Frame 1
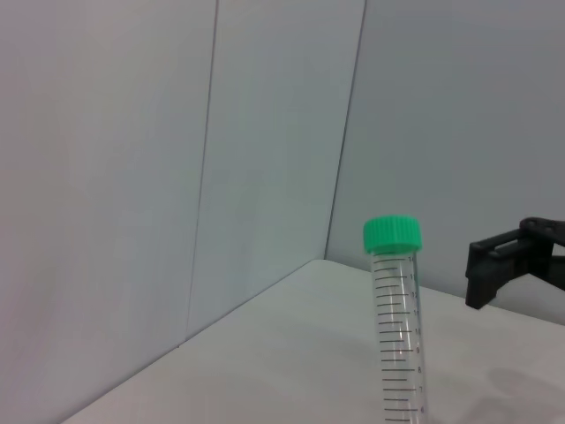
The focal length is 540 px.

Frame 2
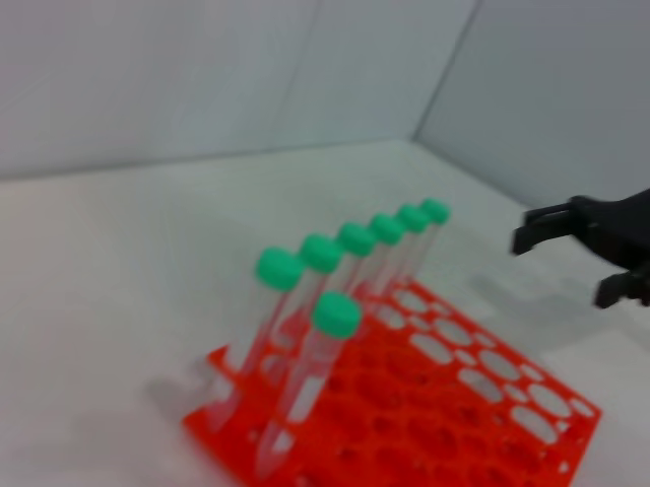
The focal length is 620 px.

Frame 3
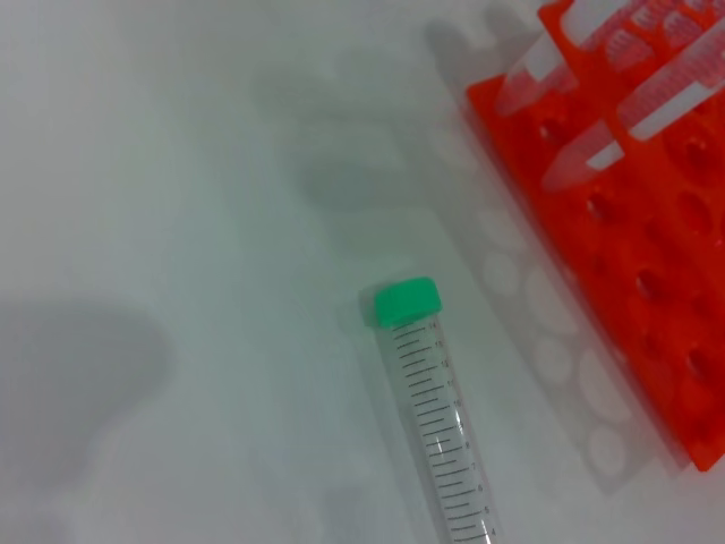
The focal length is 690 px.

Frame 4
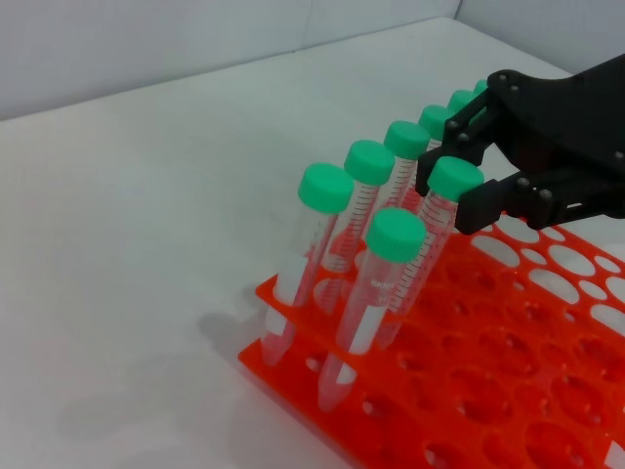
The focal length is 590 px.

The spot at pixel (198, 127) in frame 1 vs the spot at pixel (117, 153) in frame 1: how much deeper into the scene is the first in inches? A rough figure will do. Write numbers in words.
three inches
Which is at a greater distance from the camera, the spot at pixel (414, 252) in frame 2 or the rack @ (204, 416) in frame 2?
the spot at pixel (414, 252) in frame 2
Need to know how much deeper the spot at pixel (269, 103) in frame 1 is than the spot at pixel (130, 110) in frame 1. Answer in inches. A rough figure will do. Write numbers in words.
eight inches
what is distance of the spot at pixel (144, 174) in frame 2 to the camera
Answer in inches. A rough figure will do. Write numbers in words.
twenty-one inches
